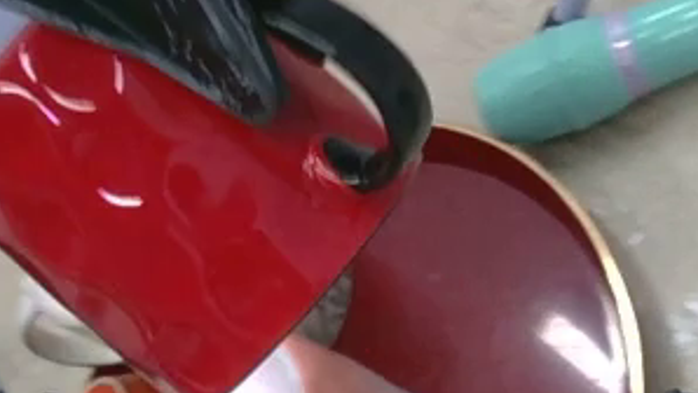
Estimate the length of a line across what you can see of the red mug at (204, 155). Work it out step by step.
Physical span ~ 7.6 cm
Edges: (62, 31), (339, 273)
Apparent span = sqrt((339 - 62)**2 + (273 - 31)**2) = 368 px
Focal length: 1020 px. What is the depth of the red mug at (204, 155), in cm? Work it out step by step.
Depth = focal length * physical span / apparent span = 1020 * 7.6 / 368 = 21.1 cm
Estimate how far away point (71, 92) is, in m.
0.211
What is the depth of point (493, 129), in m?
0.438
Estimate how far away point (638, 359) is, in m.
0.367
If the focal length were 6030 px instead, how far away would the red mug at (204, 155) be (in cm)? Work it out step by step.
Depth = focal length * physical span / apparent span = 6030 * 7.6 / 368 = 124.5 cm
